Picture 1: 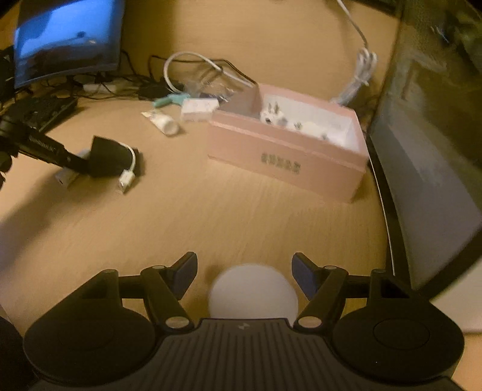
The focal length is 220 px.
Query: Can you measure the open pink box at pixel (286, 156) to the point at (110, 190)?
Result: 0.220 meters
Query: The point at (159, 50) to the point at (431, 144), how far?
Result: 0.605 meters
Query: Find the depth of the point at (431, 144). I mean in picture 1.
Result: 0.167 meters
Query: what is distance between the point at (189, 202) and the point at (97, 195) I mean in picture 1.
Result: 0.119 meters
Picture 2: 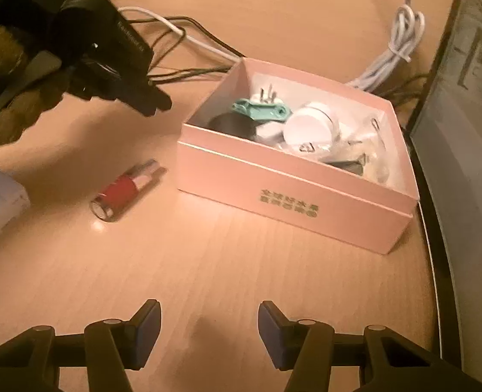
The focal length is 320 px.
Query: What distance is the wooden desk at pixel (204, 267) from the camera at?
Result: 0.228 meters
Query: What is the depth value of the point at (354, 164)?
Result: 0.279 meters
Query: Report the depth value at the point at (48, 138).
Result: 0.316 meters
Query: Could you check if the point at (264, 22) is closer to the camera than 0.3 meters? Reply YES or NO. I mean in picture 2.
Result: NO
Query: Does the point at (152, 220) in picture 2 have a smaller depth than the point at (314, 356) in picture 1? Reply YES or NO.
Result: NO
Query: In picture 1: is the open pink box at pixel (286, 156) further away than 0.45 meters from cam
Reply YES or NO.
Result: NO
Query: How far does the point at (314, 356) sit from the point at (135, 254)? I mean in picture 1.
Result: 0.189 meters
